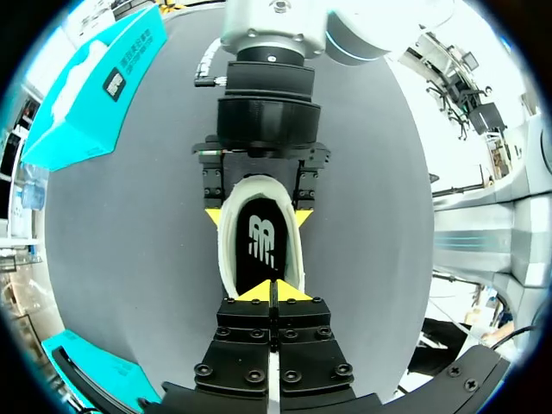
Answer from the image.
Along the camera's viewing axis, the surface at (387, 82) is 327 mm out.
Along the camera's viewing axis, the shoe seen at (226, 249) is 161 mm out.
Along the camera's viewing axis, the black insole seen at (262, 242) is 205 mm out.
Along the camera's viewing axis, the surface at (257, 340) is 62 mm out.
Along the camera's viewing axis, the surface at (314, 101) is 280 mm out.
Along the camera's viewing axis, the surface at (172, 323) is 213 mm out.
